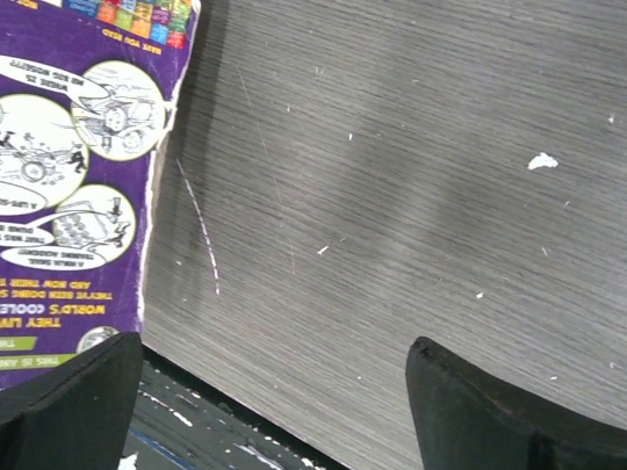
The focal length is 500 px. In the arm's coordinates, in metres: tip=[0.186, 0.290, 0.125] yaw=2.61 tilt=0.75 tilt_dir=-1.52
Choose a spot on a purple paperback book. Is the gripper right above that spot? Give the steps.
Purple paperback book: at (8, 93)
Going straight down, the gripper lands at: (378, 266)
Offset right in the image ≈ -0.124 m
Offset up in the image ≈ 0.077 m
Image right, in the arm's axes = (cos(yaw), sin(yaw)) = (cos(2.61), sin(2.61)) = (-0.862, 0.507)
Image up, in the arm's axes = (-sin(yaw), cos(yaw)) = (-0.507, -0.862)
Move = offset right × image right + offset up × image up = -0.124 × (-0.862, 0.507) + 0.077 × (-0.507, -0.862) = (0.068, -0.129) m
New position = tip + move = (0.186, 0.290) + (0.068, -0.129) = (0.254, 0.161) m
Distance to move = √(0.068² + (-0.129)²) = 0.146 m
Lined up (within 0.02 m)? 0.146 ≥ 0.02, so no
